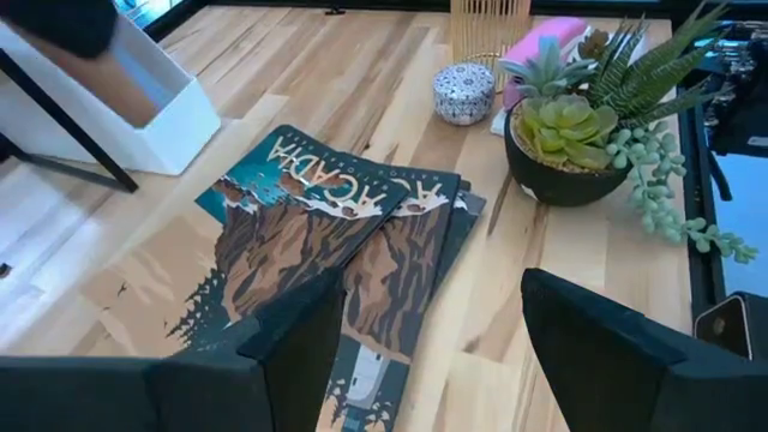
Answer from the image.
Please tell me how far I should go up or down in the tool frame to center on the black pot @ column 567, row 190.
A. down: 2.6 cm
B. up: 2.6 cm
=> A
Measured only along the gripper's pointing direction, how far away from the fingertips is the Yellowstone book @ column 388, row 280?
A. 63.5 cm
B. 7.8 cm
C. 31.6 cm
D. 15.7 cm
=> D
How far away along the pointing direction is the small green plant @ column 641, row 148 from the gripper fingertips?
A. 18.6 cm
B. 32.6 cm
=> A
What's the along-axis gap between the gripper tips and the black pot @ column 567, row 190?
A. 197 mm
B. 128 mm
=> A
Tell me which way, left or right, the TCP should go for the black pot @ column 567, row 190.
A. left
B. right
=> B
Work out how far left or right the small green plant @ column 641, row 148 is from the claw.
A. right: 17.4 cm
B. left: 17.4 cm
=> A
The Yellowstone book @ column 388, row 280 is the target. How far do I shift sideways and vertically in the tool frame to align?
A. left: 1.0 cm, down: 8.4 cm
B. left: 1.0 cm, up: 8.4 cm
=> A
